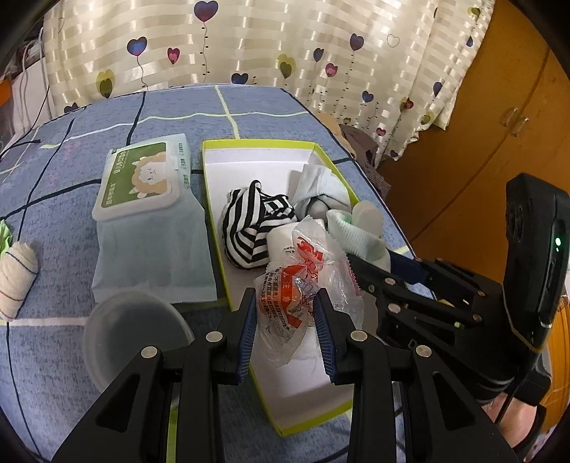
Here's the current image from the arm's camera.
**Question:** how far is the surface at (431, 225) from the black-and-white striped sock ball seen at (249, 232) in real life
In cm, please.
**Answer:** Approximately 92.1cm.

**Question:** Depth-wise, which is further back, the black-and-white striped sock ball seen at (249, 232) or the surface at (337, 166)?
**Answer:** The surface at (337, 166) is the more distant one.

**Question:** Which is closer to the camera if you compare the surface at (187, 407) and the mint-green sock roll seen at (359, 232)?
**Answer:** The surface at (187, 407) is nearer the lens.

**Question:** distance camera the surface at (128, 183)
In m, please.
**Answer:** Maybe 0.119m.

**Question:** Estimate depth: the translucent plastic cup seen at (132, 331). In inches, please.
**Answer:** The translucent plastic cup seen at (132, 331) sits about 3.7in away.

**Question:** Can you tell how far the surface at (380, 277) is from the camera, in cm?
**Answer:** 13.0cm.

